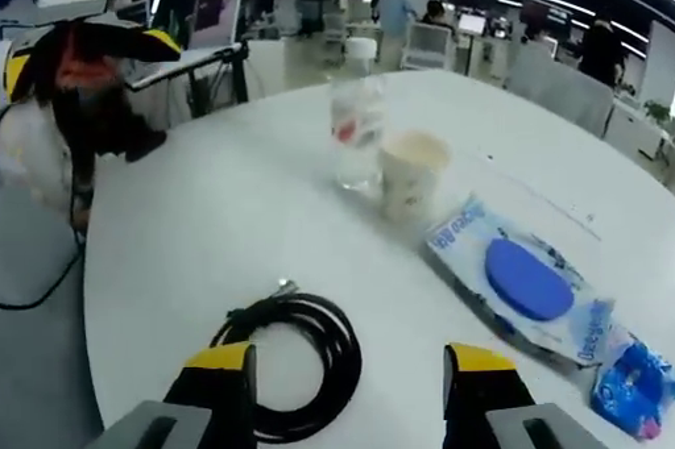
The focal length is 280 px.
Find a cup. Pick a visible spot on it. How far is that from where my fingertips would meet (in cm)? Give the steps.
Where the fingertips would meet: at (367, 334), depth: about 12.8 cm
Cup: at (414, 158), depth: about 24.6 cm
Ahead = object depth - fingertip depth = 24.6 - 12.8 = 11.8 cm
Right of the fingertips: about 5.3 cm
Down from the fingertips: about -11.2 cm
Distance = sqrt(ahead^2 + right^2 + down^2) = sqrt(11.8^2 + 5.3^2 + (-11.2)^2) = 17.1 cm
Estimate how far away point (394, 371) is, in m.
0.179
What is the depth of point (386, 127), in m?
0.482
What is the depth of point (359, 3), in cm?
380.1
